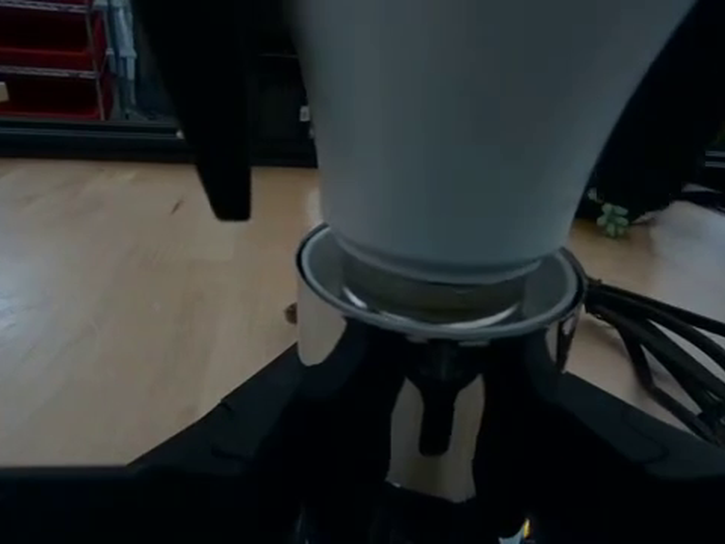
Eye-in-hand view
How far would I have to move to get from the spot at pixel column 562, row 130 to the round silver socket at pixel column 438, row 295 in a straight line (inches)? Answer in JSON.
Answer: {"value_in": 1.1}
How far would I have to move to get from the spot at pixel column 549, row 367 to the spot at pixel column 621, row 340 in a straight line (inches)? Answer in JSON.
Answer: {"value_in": 7.4}
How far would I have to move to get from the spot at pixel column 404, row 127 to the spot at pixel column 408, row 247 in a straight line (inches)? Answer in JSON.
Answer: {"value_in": 0.7}
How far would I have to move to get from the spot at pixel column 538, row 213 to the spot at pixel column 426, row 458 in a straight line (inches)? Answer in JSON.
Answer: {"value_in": 1.7}
